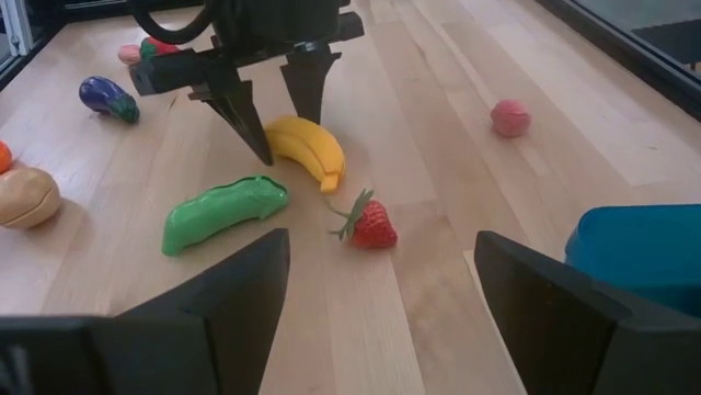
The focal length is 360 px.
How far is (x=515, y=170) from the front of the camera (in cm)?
28.6

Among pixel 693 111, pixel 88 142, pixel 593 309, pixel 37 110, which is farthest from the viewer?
pixel 37 110

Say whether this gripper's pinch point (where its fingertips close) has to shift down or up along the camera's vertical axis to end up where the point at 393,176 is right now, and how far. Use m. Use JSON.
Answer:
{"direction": "up", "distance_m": 0.034}

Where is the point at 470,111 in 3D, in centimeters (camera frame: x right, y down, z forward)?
(11.8, -8.1, 34.5)

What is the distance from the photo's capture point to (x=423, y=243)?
24.5cm

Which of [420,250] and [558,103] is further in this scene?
[558,103]

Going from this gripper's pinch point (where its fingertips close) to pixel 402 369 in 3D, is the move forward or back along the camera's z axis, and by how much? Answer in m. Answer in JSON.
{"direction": "forward", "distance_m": 0.081}

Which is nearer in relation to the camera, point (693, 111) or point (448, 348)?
point (448, 348)

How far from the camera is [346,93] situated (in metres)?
0.383

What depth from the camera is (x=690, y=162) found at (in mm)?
275

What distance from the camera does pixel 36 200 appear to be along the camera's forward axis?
0.881 feet

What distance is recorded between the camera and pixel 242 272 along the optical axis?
0.076 metres

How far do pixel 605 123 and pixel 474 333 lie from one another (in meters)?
0.244

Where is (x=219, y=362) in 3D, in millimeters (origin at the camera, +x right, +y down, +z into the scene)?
(-23, 29, 62)

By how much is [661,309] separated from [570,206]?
0.722ft

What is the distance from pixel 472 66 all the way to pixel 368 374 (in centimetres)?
34.6

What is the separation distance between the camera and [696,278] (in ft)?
0.664

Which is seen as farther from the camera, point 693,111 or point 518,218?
point 693,111

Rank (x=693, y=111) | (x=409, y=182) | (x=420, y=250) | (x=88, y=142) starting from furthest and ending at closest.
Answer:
(x=88, y=142) → (x=693, y=111) → (x=409, y=182) → (x=420, y=250)

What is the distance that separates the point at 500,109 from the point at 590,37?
0.217 metres

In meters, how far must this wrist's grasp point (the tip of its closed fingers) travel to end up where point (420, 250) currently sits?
0.139

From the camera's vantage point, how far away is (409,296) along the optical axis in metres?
0.219

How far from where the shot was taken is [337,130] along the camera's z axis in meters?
0.342

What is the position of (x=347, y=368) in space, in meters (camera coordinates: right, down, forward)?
(-0.001, 0.094, 0.193)

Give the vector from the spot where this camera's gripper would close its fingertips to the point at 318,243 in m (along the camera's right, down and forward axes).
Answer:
(-0.033, 0.016, 0.144)

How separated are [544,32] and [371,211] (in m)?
0.376

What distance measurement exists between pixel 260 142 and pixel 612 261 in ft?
0.818
